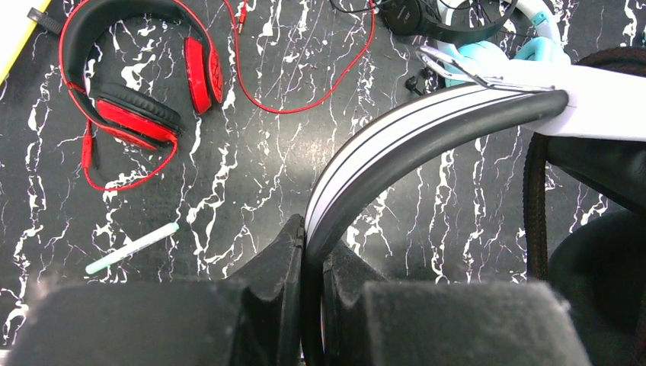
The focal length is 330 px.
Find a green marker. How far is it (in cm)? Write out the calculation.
Pixel: (169, 229)
Edges: (86, 271), (178, 224)
Size in the image = √((178 - 86)² + (271 - 224)²) = 103 px
Real size ≈ 12.6 cm
Distance from the camera = focal length · real size / size in the image = 330 · 12.6 / 103 = 40.4 cm
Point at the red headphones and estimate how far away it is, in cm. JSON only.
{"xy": [129, 114], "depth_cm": 34.3}
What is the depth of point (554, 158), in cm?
12.9
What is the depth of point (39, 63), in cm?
40.6
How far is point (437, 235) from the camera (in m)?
0.491
